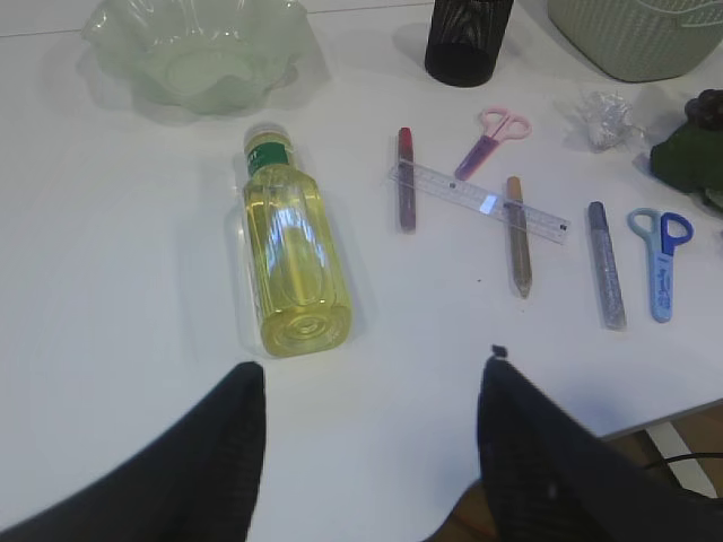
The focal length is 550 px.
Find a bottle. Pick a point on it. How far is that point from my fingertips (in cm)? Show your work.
Where the fingertips would meet: at (372, 399), depth ≈ 12.0 cm
Bottle: at (302, 296), depth ≈ 36.0 cm
Forward = object depth - fingertip depth = 36.0 - 12.0 = 24.0 cm
Right of the fingertips ≈ -4.1 cm
Down from the fingertips ≈ -0.3 cm
Distance = sqrt(forward^2 + right^2 + down^2) = sqrt(24.0^2 + (-4.1)^2 + (-0.3)^2) = 24.3 cm
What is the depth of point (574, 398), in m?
0.386
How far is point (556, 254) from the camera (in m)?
0.468
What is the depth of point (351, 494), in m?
0.335
